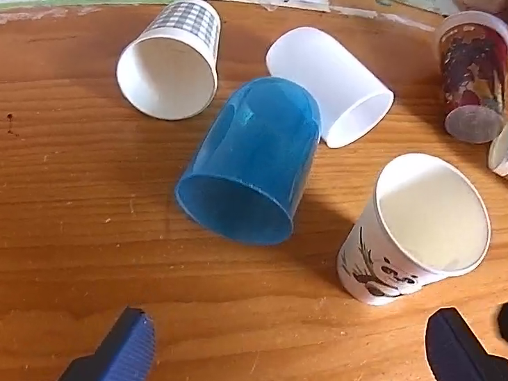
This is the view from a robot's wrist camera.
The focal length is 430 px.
The real width of the blue cup at 236,153 is roughly 6.7 centimeters.
The estimated length of the blue cup at 236,153 is 10.9 centimeters.
Between the blue cup at 236,153 and the white cup at 352,99, the one that comes first in depth is the blue cup.
The vector from the blue cup at 236,153 to the white cup at 352,99 has a length of 10.2 centimeters.
